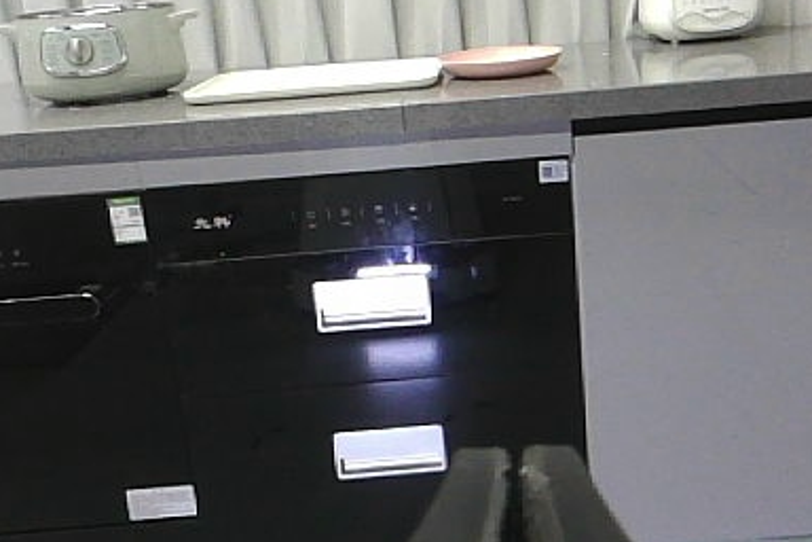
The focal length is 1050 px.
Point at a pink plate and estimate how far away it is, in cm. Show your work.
Position in the image: (487, 62)
Edges: (443, 61), (555, 61)
Apparent size = 555 - 443 = 112 px
Actual size ≈ 17.8 cm
Distance from the camera = focal length · actual size / apparent size = 1050 · 17.8 / 112 = 166.9 cm
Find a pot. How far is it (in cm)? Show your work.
Position in the image: (106, 51)
Edges: (94, 7), (104, 100)
Apparent size = √((104 - 94)² + (100 - 7)²) = 94 px
Actual size ≈ 13.5 cm
Distance from the camera = focal length · actual size / apparent size = 1050 · 13.5 / 94 = 150.8 cm
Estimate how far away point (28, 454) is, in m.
1.55
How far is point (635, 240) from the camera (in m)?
1.48
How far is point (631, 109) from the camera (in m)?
1.41
